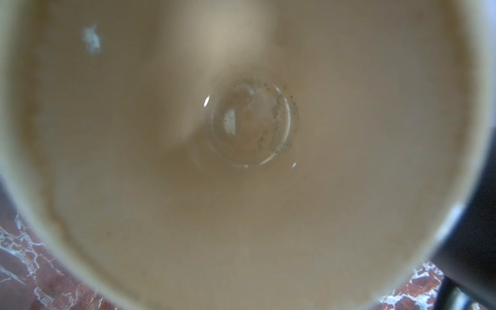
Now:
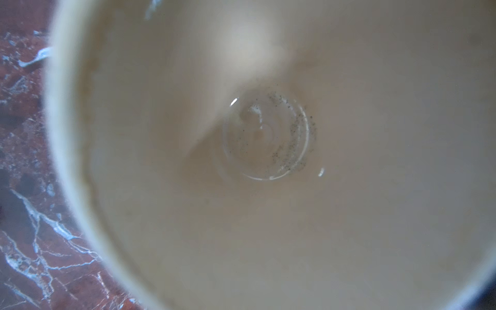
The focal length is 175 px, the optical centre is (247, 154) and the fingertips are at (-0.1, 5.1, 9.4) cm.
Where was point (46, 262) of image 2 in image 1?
[29, 238]
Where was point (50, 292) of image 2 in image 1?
[35, 268]
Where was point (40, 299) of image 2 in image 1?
[25, 276]
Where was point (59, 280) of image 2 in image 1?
[44, 256]
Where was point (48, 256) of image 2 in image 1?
[31, 233]
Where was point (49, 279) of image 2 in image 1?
[34, 255]
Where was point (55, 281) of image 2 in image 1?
[40, 257]
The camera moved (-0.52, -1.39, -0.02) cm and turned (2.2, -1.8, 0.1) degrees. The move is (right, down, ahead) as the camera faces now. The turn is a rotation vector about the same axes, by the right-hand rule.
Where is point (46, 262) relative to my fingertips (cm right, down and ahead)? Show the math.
Match in image 1: (29, 238)
Lens distortion: small, but non-square pixels can throw off triangulation
Depth: about 13.4 cm
Right of the camera: about -15.5 cm
Down from the camera: about 7.8 cm
Offset = (right, down, depth) - fingertips = (-15.5, 7.8, 13.4) - (-0.1, 5.1, 9.4) = (-15.4, 2.7, 4.0) cm
Between the fingers? no
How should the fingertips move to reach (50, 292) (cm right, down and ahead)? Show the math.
Match in image 1: (35, 268)
Lens distortion: small
Without the rotation = (35, 268) rotated by (-2.2, 1.8, -0.1) degrees = (43, 274)
Shift in y = 274 - 292 = -18 px
Pixels from centre = 274 - 154 = 120 px
Depth = (focal length * move down - pixels from centre * move ahead) / shift = (175 * (-1.39) - 120 * (-0.02)) / (-18) = (-243.25 - (-2.4)) / (-18) = -240.85 / (-18) = 13.4 cm
Right of the camera: about -15.2 cm
Down from the camera: about 9.9 cm
Offset = (right, down, depth) - fingertips = (-15.2, 9.9, 13.4) - (-0.1, 5.1, 9.4) = (-15.1, 4.8, 4.0) cm
Between the fingers? no
